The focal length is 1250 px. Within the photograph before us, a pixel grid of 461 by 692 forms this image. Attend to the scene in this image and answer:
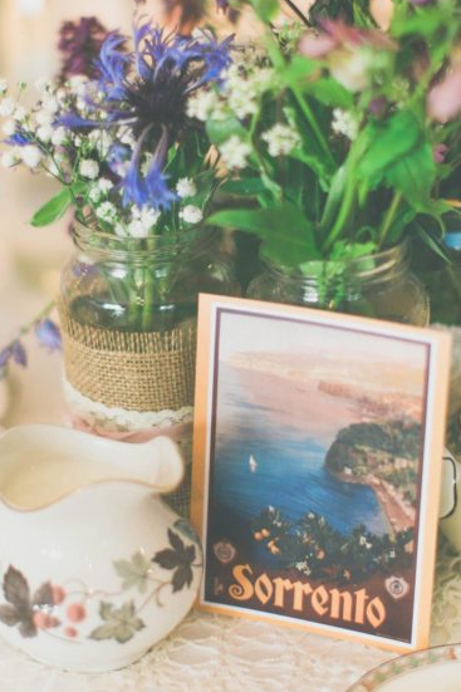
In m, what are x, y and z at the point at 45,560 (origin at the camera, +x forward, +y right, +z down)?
(0.69, -0.10, 0.12)

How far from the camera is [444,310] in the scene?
816 millimetres

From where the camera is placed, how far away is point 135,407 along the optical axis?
0.77 metres

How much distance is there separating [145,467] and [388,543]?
0.15 metres

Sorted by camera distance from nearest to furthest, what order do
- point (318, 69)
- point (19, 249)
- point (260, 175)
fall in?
point (318, 69), point (260, 175), point (19, 249)

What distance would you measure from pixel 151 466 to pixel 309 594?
12cm

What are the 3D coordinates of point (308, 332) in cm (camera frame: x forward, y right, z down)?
(71, 4, -1)

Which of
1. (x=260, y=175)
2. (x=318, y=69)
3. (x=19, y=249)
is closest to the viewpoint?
(x=318, y=69)

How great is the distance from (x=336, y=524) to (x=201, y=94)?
0.26 m

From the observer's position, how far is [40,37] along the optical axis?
4.11ft

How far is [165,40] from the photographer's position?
71 cm

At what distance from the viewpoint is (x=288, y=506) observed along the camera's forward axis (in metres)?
0.74

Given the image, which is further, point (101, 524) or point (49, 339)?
point (49, 339)

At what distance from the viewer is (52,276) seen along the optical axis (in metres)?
1.21

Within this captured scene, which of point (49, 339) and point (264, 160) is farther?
point (49, 339)

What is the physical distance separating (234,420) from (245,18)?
1.07 ft

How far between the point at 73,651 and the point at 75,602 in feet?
0.12

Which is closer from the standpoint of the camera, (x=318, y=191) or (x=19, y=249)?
(x=318, y=191)

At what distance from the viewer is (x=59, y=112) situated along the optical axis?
0.71 metres

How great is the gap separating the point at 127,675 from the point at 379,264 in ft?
0.91

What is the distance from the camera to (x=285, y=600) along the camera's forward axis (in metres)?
0.76

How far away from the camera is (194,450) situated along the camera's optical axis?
75 centimetres

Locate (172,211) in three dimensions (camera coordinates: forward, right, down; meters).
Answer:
(0.73, -0.03, -0.08)
